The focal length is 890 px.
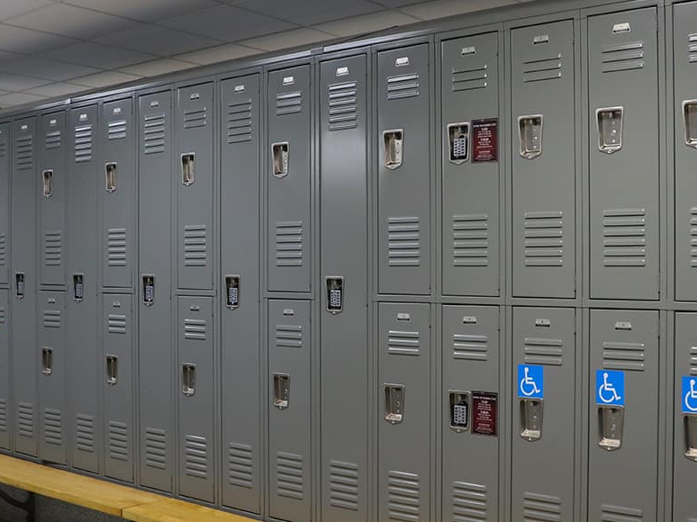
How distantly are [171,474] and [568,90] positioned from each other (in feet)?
9.35

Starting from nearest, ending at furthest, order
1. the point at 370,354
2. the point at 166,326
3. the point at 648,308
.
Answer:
1. the point at 648,308
2. the point at 370,354
3. the point at 166,326

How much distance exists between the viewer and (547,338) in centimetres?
335

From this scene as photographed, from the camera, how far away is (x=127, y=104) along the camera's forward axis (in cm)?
493

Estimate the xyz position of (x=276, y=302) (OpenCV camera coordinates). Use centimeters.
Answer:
(-34, 20, 421)

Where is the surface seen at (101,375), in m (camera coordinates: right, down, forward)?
(-1.42, 0.66, 5.10)

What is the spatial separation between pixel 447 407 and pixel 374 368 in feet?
1.27

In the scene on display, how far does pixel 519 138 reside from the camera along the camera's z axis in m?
3.43

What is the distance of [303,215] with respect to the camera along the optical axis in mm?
4113

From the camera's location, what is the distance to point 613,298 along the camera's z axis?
3.20 meters

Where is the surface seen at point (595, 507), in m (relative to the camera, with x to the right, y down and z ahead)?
(0.90, 0.90, 3.24)

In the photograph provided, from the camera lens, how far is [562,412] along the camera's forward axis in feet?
10.9

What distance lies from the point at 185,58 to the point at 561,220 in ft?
11.9

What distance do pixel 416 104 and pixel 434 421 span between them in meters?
1.32

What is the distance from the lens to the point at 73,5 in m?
4.84

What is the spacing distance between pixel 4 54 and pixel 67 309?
1.90 meters

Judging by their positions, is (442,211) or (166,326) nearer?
(442,211)

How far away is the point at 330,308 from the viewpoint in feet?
13.1

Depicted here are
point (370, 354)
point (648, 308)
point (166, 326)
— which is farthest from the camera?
point (166, 326)

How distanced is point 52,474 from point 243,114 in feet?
8.10

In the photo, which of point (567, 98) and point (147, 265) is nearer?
point (567, 98)

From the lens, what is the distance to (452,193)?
3608mm
